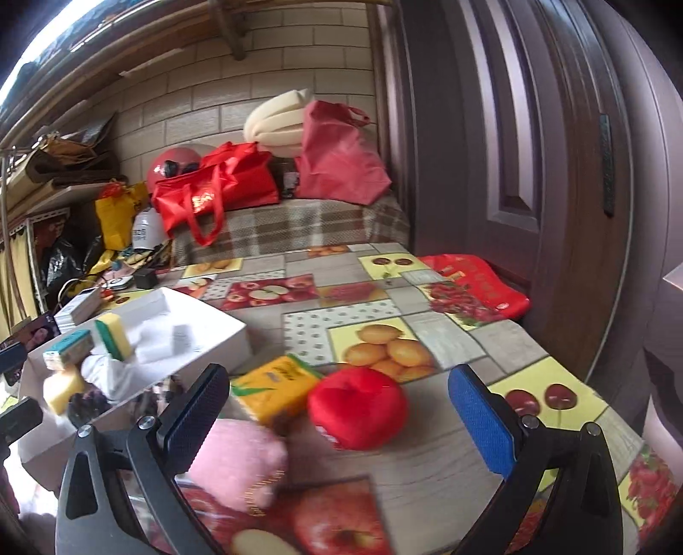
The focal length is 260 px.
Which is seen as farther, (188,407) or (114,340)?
(114,340)

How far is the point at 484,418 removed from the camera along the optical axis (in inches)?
2.84

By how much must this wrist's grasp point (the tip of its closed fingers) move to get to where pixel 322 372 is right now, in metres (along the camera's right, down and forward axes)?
(-0.017, 0.048, 0.130)

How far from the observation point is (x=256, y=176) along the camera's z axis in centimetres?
70.2

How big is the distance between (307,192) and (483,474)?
78.0 cm

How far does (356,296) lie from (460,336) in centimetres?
17.6

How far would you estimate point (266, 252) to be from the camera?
0.763m

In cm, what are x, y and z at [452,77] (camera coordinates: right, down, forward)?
(37.2, -69.2, 58.8)

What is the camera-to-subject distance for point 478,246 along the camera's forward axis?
0.720m

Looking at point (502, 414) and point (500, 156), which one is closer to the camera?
point (502, 414)

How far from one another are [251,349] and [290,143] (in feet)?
2.328

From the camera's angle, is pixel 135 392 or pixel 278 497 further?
pixel 135 392

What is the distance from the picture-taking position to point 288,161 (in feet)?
2.755

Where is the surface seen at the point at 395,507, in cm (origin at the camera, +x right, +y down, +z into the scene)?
(3.6, 13.7, 12.1)

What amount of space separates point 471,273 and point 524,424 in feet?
2.245

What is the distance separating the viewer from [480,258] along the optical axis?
71.2cm

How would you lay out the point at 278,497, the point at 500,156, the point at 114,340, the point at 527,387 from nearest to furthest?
the point at 278,497, the point at 527,387, the point at 114,340, the point at 500,156

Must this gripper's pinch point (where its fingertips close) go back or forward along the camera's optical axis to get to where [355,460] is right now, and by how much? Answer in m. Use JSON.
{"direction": "forward", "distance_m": 0.032}

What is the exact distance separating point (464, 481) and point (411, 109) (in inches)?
35.05

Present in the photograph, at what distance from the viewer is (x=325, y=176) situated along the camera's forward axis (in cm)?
69.1

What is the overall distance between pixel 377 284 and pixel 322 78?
99.5 cm

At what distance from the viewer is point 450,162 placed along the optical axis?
69.7 cm

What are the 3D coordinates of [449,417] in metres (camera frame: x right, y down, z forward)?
(0.092, 0.106, 0.186)

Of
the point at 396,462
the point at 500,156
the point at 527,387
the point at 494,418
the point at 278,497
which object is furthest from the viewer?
the point at 500,156

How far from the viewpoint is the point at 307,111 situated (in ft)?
2.059

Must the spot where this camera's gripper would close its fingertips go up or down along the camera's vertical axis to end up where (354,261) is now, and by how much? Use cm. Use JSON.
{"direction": "up", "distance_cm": 9.5}

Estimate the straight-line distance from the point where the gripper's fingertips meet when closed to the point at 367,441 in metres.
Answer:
0.064
